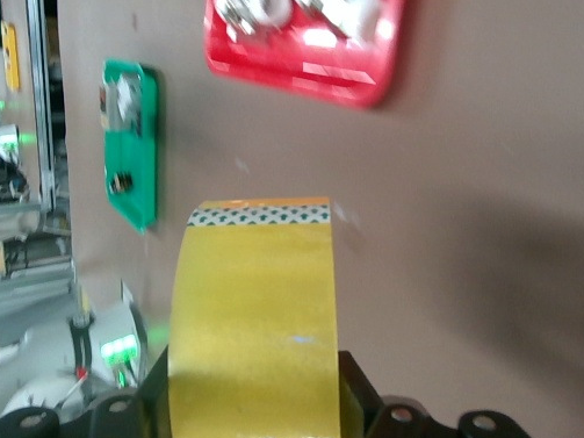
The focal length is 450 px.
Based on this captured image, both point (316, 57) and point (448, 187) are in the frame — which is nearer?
point (448, 187)

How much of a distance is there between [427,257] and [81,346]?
3.083 ft

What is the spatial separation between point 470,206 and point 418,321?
0.122 metres

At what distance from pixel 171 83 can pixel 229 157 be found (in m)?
0.230

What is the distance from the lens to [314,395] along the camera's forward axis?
0.134 metres

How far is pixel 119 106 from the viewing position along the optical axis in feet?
2.998

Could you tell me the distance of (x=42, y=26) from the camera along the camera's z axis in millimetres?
1921

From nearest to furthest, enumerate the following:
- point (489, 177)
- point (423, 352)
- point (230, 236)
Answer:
point (230, 236), point (489, 177), point (423, 352)

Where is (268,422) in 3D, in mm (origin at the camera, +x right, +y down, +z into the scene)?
(-7, 60, 134)

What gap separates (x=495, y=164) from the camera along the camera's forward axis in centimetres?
33.2

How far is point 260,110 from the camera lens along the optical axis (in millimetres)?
569

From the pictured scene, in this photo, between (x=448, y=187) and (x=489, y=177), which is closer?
(x=489, y=177)

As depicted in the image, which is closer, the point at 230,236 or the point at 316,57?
the point at 230,236

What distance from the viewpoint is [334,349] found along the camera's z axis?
0.448ft

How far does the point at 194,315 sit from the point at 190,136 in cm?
63.2

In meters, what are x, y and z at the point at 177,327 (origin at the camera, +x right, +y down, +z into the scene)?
(-0.037, 0.035, 0.147)

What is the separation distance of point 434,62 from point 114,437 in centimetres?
34.8

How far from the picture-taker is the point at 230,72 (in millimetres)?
569

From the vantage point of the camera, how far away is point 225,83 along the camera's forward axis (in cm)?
62.9

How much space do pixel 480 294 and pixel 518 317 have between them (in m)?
0.033

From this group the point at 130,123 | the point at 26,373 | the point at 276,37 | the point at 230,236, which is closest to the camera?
the point at 230,236

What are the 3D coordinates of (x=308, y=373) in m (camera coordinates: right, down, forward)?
(0.005, 0.046, 0.135)

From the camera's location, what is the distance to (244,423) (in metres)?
0.135
